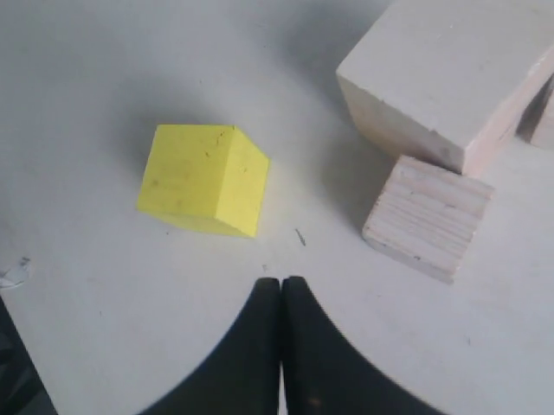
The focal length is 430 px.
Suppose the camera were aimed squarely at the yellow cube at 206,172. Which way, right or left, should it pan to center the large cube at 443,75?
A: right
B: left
A

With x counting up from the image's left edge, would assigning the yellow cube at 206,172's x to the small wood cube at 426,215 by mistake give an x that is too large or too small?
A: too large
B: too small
B

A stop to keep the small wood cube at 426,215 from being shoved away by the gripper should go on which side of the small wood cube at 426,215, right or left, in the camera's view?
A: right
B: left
A

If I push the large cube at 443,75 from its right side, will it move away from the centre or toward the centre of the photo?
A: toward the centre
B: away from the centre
A

